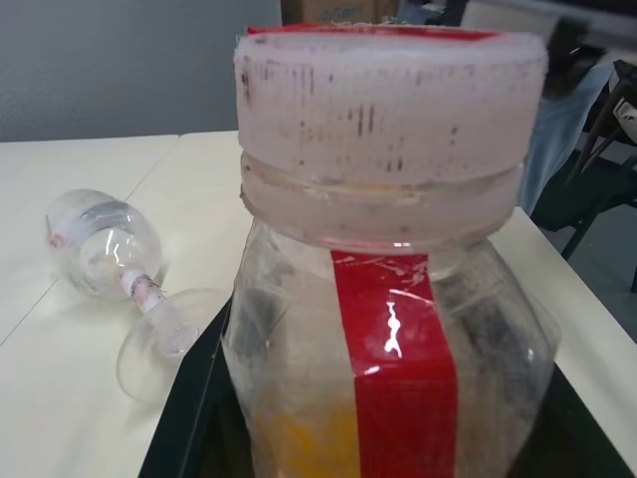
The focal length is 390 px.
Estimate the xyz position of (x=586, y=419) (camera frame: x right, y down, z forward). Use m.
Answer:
(0.043, 0.029, 0.062)

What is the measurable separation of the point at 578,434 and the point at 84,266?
256 millimetres

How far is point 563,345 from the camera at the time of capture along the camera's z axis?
23.8cm

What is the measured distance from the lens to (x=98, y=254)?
0.240 meters

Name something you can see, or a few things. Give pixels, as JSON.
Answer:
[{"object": "lid", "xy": [389, 111]}, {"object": "wine glass", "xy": [118, 274]}]

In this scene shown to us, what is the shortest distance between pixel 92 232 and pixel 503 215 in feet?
0.805

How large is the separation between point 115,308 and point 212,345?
23.4 cm

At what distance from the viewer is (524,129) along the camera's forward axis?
0.199ft

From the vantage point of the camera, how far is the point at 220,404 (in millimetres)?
61

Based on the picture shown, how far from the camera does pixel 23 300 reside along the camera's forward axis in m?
0.283

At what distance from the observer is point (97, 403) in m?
0.213

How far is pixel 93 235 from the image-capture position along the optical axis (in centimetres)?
24.1

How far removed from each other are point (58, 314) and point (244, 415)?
0.265m

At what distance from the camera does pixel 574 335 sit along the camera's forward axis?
24.4 centimetres

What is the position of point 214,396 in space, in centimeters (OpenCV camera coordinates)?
(-1.6, 2.4, 6.1)
